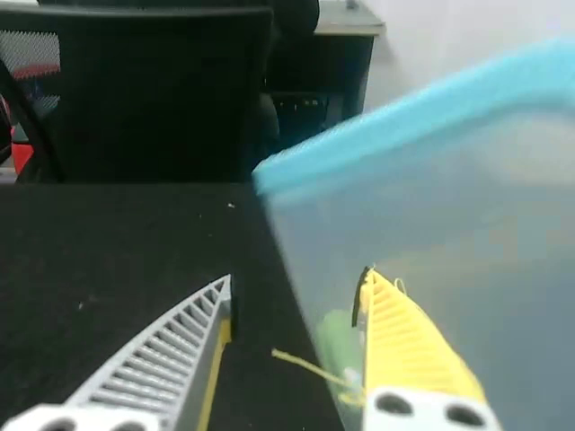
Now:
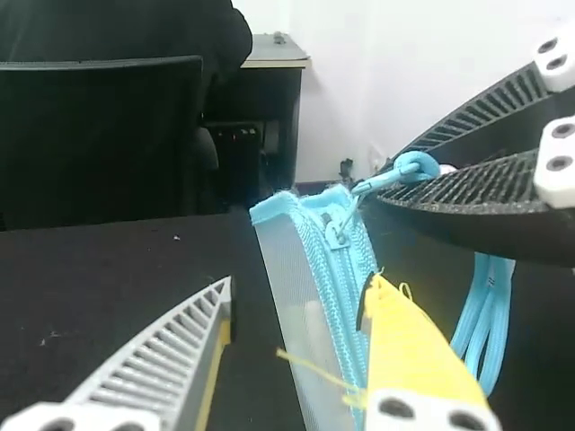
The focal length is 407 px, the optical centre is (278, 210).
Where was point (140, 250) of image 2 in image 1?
[190, 216]
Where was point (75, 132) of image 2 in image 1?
[133, 85]
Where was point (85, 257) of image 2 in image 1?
[133, 218]
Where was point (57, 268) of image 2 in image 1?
[104, 227]
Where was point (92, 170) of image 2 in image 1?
[148, 127]
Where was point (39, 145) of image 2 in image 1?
[96, 96]
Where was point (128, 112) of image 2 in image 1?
[188, 67]
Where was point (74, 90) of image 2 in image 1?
[134, 38]
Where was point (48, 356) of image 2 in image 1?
[83, 322]
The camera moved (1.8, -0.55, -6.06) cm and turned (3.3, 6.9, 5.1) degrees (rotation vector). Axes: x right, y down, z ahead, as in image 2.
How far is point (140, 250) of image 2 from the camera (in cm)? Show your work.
Match in image 1: (190, 216)
Lens distortion: small
With the camera's turn undone = (190, 216) rotated by (-3.3, -6.9, -5.1) degrees = (139, 250)
Parallax in x = 139 − 140 = -1 px, too small to triangulate
Depth by eye ≈ 53.0 cm
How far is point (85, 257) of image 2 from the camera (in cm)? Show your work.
Match in image 1: (133, 218)
Lens distortion: small
With the camera's turn undone = (133, 218) rotated by (-3.3, -6.9, -5.1) degrees = (77, 258)
Parallax in x = 77 − 85 = -8 px, too small to triangulate
Depth by eye ≈ 51.6 cm
